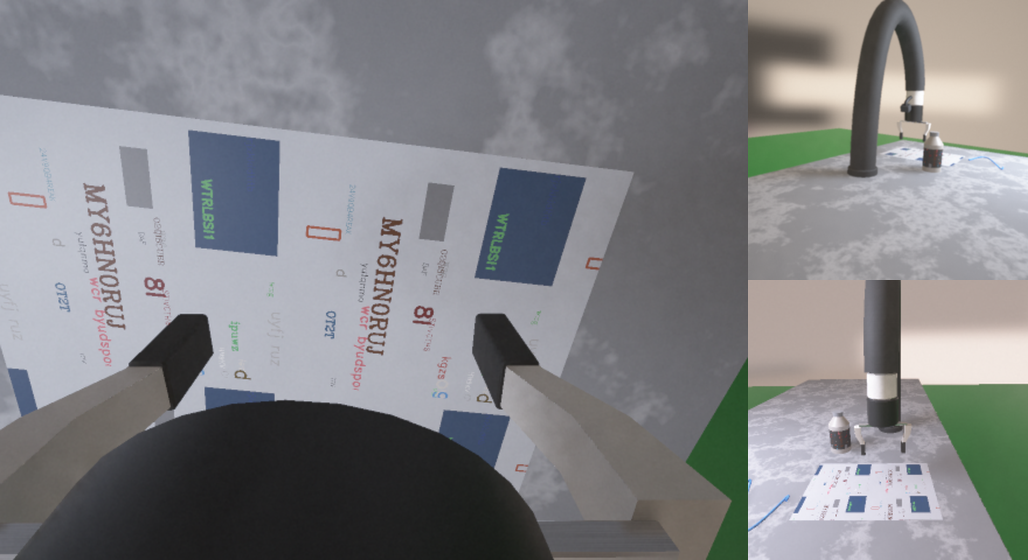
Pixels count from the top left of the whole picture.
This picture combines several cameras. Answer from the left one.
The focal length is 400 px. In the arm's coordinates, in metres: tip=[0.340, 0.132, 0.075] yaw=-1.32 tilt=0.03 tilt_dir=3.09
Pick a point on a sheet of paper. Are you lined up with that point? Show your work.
Sheet of paper: pixel (289, 263)
Spot straight below the gripper: (352, 265)
Gap right in the image: about -0.031 m
Gap up in the image: about 0.002 m
Image right, in the arm's axes = (cos(yaw), sin(yaw)) = (cos(-1.32), sin(-1.32)) = (0.248, -0.969)
Image up, in the arm's axes = (-sin(yaw), cos(yaw)) = (0.969, 0.248)
Move = gap right * image right + gap up * image up = -0.031 * (0.248, -0.969) + 0.002 * (0.969, 0.248) = (-0.006, 0.031) m
Target = tip + move = (0.340, 0.132) + (-0.006, 0.031) = (0.334, 0.163) m
Distance to move = sqrt((-0.006)^2 + 0.031^2) = 0.032 m
Lined up (within 0.02 m)? 0.032 >= 0.02, so no
